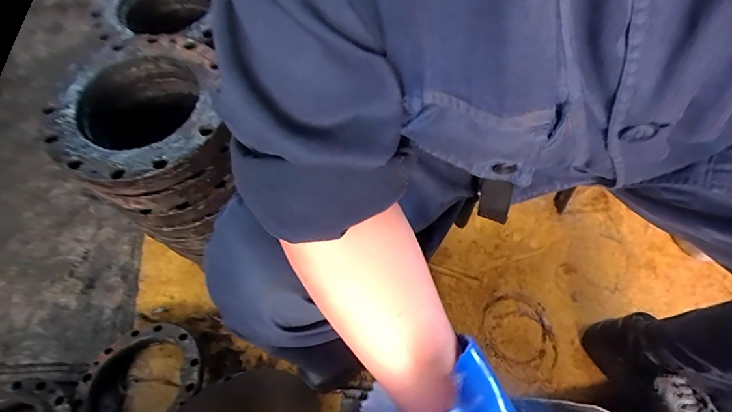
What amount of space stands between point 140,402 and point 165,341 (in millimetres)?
104

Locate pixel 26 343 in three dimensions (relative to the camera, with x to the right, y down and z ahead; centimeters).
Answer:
(-66.4, 26.8, 76.8)

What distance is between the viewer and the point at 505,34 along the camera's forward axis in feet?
0.54

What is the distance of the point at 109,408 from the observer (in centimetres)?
72.1

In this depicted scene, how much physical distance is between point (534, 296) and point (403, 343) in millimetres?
590

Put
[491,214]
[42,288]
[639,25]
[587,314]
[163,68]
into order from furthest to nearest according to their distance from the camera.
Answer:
1. [42,288]
2. [587,314]
3. [163,68]
4. [491,214]
5. [639,25]

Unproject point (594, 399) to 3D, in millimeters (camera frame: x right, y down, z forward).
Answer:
(376, 317, 645)

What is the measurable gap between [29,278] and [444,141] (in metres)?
1.00

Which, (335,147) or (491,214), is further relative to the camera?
(491,214)

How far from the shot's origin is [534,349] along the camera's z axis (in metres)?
0.69

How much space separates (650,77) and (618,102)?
1.9 cm

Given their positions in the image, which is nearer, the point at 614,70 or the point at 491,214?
the point at 614,70

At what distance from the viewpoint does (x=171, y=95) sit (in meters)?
0.56

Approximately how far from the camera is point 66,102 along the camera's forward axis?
479mm

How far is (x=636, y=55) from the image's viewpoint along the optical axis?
0.676 ft

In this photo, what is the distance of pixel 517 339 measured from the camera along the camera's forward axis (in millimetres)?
701

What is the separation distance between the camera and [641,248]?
0.77 m

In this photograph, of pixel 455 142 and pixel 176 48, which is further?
pixel 176 48

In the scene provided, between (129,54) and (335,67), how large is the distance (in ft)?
1.49

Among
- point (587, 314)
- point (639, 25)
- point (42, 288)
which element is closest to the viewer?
point (639, 25)

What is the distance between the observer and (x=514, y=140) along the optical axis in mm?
201

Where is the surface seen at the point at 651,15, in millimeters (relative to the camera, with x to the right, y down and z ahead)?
(141, -93, 193)

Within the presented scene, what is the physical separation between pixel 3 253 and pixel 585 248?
124.3 cm
